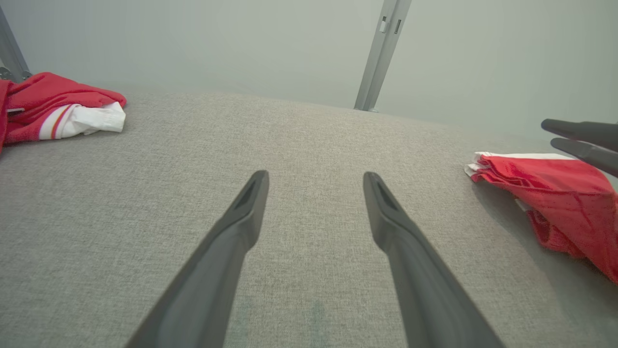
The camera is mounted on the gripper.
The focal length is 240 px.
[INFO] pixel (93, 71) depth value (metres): 0.655
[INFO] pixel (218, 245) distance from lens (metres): 0.070
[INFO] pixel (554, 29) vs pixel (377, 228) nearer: pixel (377, 228)
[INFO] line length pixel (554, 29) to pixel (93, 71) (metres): 1.339
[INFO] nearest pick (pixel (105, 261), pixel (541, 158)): pixel (105, 261)
